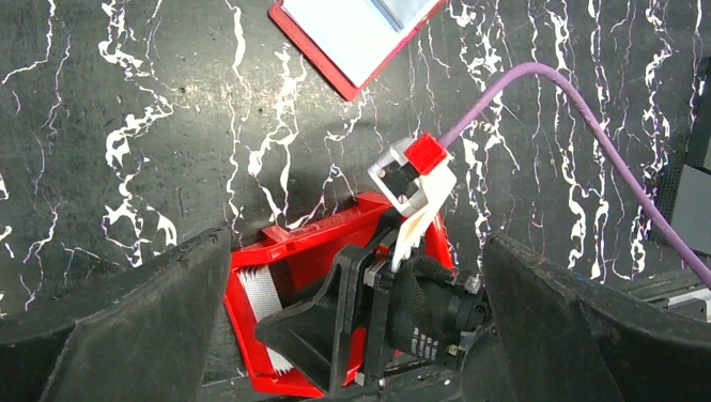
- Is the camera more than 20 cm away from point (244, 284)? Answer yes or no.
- yes
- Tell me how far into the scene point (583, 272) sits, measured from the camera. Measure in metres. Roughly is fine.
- Its depth is about 0.55 m.
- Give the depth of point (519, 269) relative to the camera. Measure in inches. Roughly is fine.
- Estimated at 5 in.
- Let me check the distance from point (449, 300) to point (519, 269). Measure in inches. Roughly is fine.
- Best guess: 7 in.
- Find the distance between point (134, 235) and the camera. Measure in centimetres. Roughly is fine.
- It's about 37 cm away.
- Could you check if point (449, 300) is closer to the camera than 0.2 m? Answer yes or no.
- no
